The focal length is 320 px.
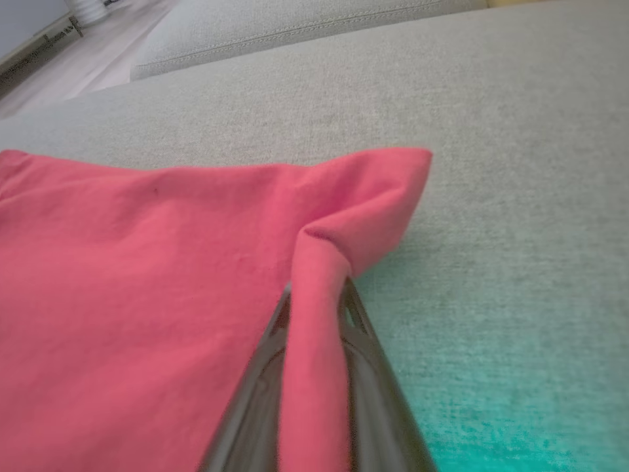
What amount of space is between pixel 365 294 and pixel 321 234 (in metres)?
0.03

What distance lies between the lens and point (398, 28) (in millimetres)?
257

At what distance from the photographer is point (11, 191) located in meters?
0.14

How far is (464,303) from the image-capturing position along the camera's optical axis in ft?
0.32

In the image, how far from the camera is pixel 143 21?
232.3cm

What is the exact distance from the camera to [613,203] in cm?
10.7

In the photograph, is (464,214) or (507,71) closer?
(464,214)

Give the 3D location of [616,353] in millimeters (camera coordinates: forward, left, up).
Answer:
(80, -80, -31)

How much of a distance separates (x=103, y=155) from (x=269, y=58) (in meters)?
0.15

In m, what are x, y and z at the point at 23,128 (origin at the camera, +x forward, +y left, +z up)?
(0.308, 0.279, 0.104)

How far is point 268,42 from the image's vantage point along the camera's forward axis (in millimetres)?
463

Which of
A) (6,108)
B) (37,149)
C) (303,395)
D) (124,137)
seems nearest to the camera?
(303,395)

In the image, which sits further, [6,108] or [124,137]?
[6,108]

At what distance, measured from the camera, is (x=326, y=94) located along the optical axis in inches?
7.66

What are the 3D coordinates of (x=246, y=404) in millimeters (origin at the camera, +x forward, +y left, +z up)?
(60, 13, -32)

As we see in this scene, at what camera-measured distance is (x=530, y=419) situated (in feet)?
0.25

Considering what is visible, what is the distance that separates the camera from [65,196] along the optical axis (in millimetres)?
122

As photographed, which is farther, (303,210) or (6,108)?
(6,108)

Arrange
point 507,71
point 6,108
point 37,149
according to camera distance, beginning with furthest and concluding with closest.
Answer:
1. point 6,108
2. point 37,149
3. point 507,71

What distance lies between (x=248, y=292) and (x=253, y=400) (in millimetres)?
38

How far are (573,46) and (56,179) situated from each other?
271 mm

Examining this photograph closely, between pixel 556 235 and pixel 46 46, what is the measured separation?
3.55 metres
